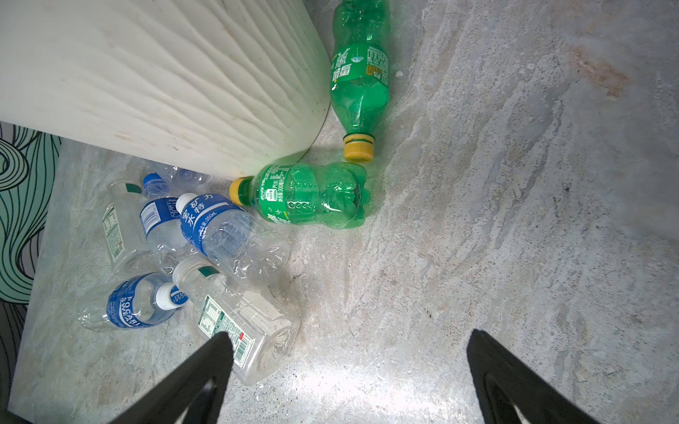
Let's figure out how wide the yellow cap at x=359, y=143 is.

29 mm

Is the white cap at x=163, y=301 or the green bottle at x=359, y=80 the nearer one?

the green bottle

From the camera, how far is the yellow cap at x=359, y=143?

229 mm

